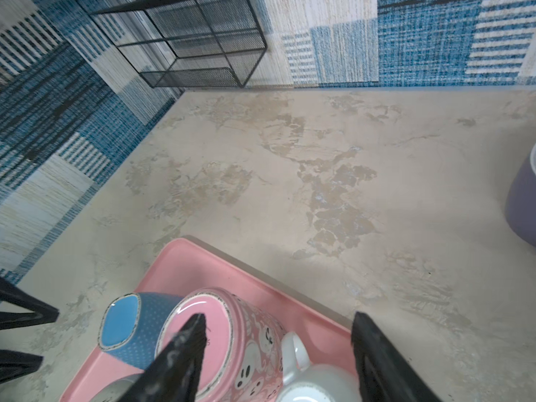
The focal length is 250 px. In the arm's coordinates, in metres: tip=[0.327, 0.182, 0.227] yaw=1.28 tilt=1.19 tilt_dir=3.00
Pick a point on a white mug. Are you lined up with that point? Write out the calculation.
White mug: at (320, 387)
Where the gripper would land if lowered vertically: (335, 368)
Gap right in the picture ~ -0.008 m
Gap up in the picture ~ -0.012 m
Picture right, in the arm's axes = (cos(yaw), sin(yaw)) = (cos(1.28), sin(1.28)) = (0.287, 0.958)
Picture up, in the arm's axes = (-sin(yaw), cos(yaw)) = (-0.958, 0.287)
Move = gap right * picture right + gap up * picture up = -0.008 * (0.287, 0.958) + (-0.012) * (-0.958, 0.287) = (0.009, -0.011) m
Target = tip + move = (0.327, 0.182) + (0.009, -0.011) = (0.336, 0.171) m
Length of the move = sqrt(0.009**2 + (-0.011)**2) = 0.014 m
Lined up (within 0.02 m)? 0.014 < 0.02, so yes
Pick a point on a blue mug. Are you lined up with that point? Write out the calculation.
Blue mug: at (136, 315)
Where the gripper would land if lowered vertically: (335, 368)
Gap right in the picture ~ -0.190 m
Gap up in the picture ~ 0.048 m
Picture right, in the arm's axes = (cos(yaw), sin(yaw)) = (cos(1.28), sin(1.28)) = (0.287, 0.958)
Picture up, in the arm's axes = (-sin(yaw), cos(yaw)) = (-0.958, 0.287)
Move = gap right * picture right + gap up * picture up = -0.190 * (0.287, 0.958) + 0.048 * (-0.958, 0.287) = (-0.101, -0.168) m
Target = tip + move = (0.327, 0.182) + (-0.101, -0.168) = (0.226, 0.014) m
Length of the move = sqrt((-0.101)**2 + (-0.168)**2) = 0.196 m
Lined up (within 0.02 m)? 0.196 >= 0.02, so no
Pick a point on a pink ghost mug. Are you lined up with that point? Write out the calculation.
Pink ghost mug: at (240, 380)
Where the gripper would land if lowered vertically: (335, 368)
Gap right in the picture ~ -0.070 m
Gap up in the picture ~ -0.006 m
Picture right, in the arm's axes = (cos(yaw), sin(yaw)) = (cos(1.28), sin(1.28)) = (0.287, 0.958)
Picture up, in the arm's axes = (-sin(yaw), cos(yaw)) = (-0.958, 0.287)
Move = gap right * picture right + gap up * picture up = -0.070 * (0.287, 0.958) + (-0.006) * (-0.958, 0.287) = (-0.014, -0.069) m
Target = tip + move = (0.327, 0.182) + (-0.014, -0.069) = (0.313, 0.113) m
Length of the move = sqrt((-0.014)**2 + (-0.069)**2) = 0.070 m
Lined up (within 0.02 m)? 0.070 >= 0.02, so no
